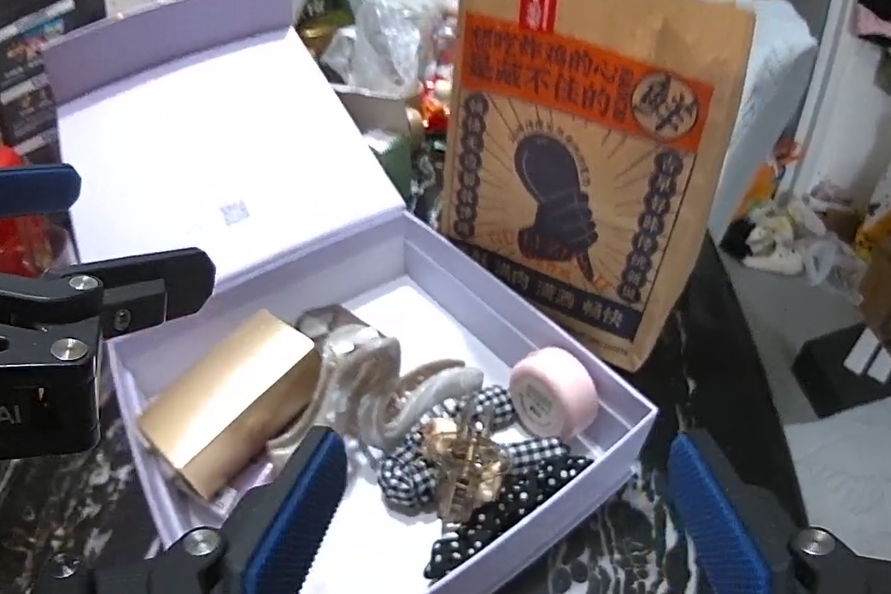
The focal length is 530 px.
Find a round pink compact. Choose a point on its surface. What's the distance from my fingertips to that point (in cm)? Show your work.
Where the fingertips would meet: pixel (513, 435), depth ≈ 12.9 cm
Round pink compact: pixel (550, 384), depth ≈ 26.2 cm
Ahead = object depth − fingertip depth = 26.2 − 12.9 = 13.3 cm
Right of the fingertips ≈ 2.0 cm
Down from the fingertips ≈ 1.1 cm
Total distance = √(ahead² + right² + down²) = √(13.3² + 2.0² + 1.1²) = 13.5 cm
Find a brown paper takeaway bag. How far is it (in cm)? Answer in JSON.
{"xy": [597, 86], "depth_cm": 24.7}
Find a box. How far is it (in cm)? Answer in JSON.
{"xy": [203, 129], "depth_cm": 32.5}
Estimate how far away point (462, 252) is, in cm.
32.6
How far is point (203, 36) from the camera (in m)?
0.35
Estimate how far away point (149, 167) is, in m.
0.30
